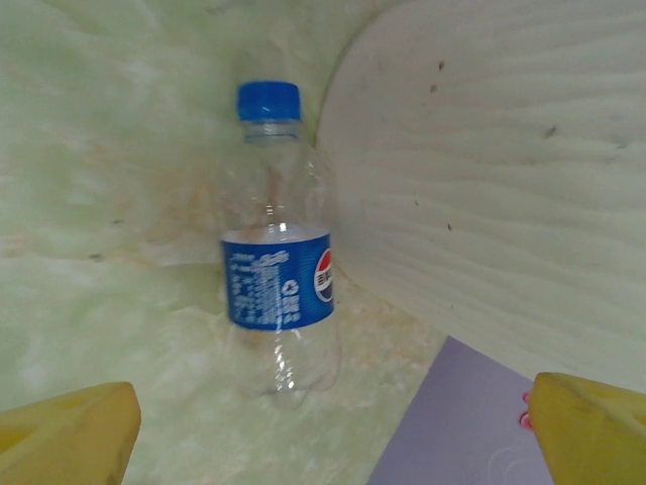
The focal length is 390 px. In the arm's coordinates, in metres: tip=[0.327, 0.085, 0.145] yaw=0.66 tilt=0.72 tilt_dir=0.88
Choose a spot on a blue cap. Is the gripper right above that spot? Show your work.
Blue cap: at (263, 100)
Going straight down, the gripper lands at: (152, 262)
Error right in the picture ≈ 0.049 m
Error up in the picture ≈ 0.073 m
Picture right, in the arm's axes = (cos(yaw), sin(yaw)) = (cos(0.66), sin(0.66)) = (0.790, 0.613)
Picture up, in the arm's axes = (-sin(yaw), cos(yaw)) = (-0.613, 0.790)
Move = error right × picture right + error up × picture up = 0.049 × (0.790, 0.613) + 0.073 × (-0.613, 0.790) = (-0.006, 0.088) m
Goal = tip + move = (0.327, 0.085) + (-0.006, 0.088) = (0.321, 0.173) m
Length of the move = √((-0.006)² + 0.088²) = 0.088 m
Lined up (within 0.02 m)? 0.088 ≥ 0.02, so no
